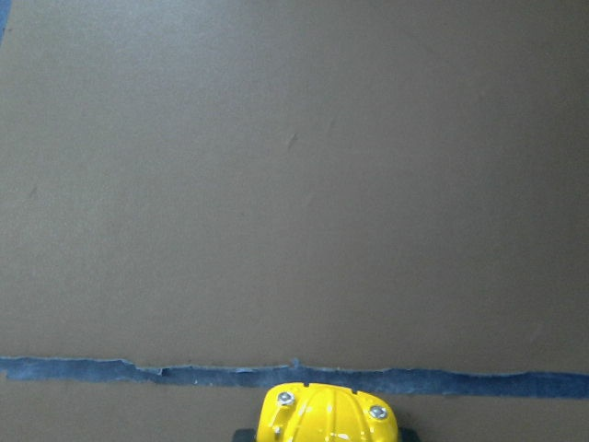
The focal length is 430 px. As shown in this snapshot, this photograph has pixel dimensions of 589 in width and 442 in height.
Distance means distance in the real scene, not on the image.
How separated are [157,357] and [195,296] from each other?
0.029 metres

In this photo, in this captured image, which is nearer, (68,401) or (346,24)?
(68,401)

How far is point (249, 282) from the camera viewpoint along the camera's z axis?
0.186 metres

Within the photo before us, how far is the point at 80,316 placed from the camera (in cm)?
18.6

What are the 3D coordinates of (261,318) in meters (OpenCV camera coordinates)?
(-0.014, 0.040, 0.181)

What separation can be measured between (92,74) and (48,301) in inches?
4.66

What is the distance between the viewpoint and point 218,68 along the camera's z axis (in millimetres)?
221

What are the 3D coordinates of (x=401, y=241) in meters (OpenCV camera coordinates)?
(0.047, 0.008, 0.187)

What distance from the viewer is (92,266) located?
0.632 ft

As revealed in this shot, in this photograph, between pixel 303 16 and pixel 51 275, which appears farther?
pixel 303 16

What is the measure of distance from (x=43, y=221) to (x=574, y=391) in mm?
239

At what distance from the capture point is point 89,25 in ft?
0.769

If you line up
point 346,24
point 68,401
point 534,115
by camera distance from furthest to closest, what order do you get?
point 346,24 > point 534,115 > point 68,401

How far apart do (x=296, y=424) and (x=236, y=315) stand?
5.7 centimetres

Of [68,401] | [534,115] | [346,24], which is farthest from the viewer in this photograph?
[346,24]

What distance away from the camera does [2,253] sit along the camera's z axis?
7.75 inches

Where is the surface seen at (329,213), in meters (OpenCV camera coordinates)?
(0.015, -0.005, 0.193)

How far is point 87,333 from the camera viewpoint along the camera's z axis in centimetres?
18.3

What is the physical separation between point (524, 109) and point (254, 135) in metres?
0.129

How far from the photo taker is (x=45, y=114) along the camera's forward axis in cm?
21.8

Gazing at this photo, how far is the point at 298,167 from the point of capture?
201 millimetres
